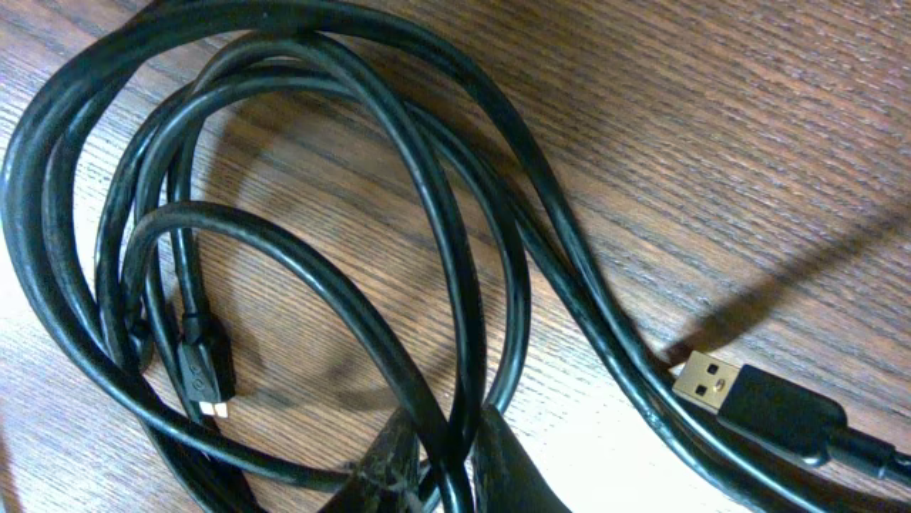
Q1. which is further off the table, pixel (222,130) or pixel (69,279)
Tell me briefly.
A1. Pixel (69,279) is higher.

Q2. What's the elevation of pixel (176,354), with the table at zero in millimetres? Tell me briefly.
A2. It's 16 mm up.

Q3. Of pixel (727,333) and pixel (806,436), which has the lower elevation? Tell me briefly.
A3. It's pixel (727,333).

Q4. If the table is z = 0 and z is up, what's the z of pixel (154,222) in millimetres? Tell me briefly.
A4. Its height is 35 mm.

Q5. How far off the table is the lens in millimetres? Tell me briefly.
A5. The camera is at 126 mm.

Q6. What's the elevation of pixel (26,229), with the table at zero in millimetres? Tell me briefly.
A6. Its height is 35 mm.

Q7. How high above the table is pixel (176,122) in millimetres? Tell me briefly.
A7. It's 22 mm up.

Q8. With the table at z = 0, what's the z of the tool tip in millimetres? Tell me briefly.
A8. The tips are 42 mm up.

